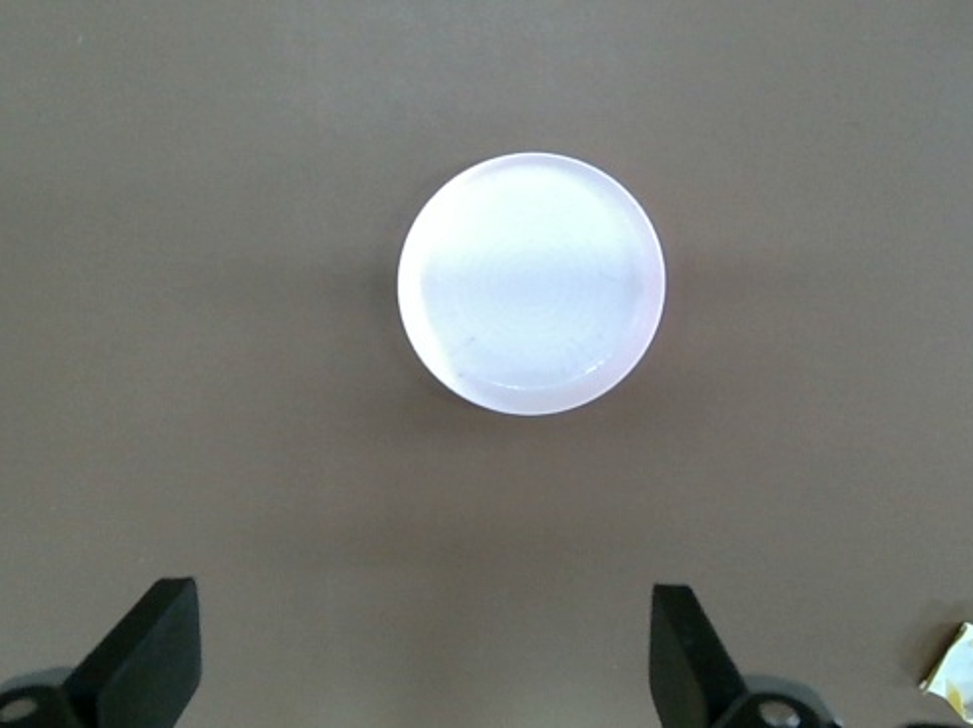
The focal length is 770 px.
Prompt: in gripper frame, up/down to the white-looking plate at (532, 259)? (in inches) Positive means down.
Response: -2.3

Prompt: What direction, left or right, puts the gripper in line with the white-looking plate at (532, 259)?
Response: right

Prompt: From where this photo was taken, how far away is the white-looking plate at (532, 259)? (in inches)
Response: 21.5

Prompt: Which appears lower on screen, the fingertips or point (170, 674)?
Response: point (170, 674)

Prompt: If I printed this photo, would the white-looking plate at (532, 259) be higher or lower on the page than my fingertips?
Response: higher

